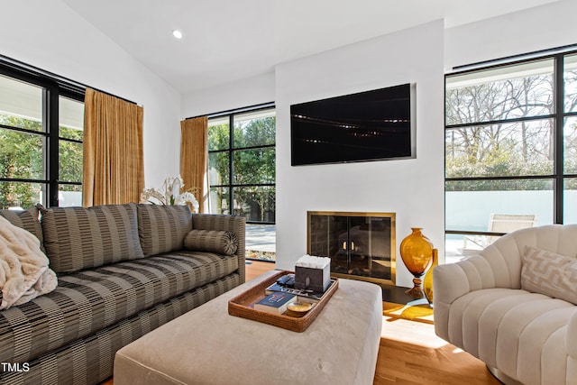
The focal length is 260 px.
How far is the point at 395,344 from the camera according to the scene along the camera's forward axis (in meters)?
1.65

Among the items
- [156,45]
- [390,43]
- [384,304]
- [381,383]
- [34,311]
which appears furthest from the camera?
[156,45]

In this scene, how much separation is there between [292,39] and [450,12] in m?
1.54

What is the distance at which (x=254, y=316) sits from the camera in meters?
1.12

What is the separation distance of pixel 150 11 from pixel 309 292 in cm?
322

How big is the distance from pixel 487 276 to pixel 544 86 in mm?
2174

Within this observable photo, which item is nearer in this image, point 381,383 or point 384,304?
point 381,383

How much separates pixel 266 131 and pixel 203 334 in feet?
10.3

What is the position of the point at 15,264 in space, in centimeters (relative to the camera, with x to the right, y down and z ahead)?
(-127, 33, 122)

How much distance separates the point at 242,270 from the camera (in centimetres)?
238

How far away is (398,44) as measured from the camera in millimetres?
2730

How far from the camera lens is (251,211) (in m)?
3.94

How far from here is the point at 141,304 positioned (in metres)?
1.49

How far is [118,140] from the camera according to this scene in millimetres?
3436

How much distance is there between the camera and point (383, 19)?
2.59m

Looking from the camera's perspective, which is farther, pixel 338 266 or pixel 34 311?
pixel 338 266

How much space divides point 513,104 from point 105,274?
3671 mm

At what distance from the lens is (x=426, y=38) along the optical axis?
8.53 feet

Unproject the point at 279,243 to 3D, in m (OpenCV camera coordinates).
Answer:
(-0.11, 0.66, 3.36)

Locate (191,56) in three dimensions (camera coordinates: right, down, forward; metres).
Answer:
(-1.26, -1.77, 3.41)

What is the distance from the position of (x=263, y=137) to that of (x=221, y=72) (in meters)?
1.07

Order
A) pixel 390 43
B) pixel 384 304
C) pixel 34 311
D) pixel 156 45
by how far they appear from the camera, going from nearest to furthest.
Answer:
pixel 34 311, pixel 384 304, pixel 390 43, pixel 156 45

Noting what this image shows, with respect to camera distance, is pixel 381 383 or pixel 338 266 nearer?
pixel 381 383
